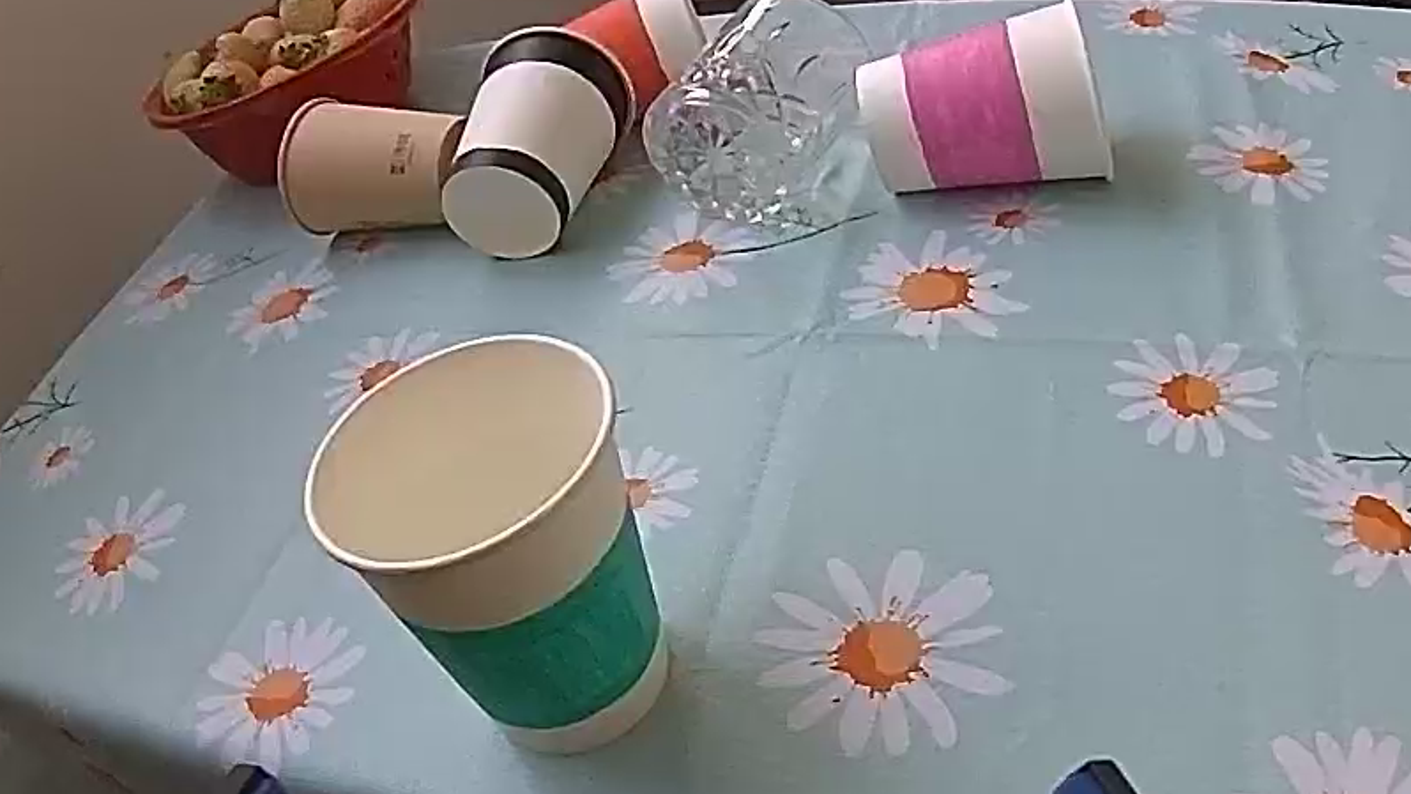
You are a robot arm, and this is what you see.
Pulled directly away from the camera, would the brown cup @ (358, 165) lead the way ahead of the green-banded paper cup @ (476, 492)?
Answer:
yes
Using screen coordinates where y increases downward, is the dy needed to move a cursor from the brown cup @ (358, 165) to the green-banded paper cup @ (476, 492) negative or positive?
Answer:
positive
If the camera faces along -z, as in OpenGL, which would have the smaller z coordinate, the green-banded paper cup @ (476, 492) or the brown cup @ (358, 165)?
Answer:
the brown cup
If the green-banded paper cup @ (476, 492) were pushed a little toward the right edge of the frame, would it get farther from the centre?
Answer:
no
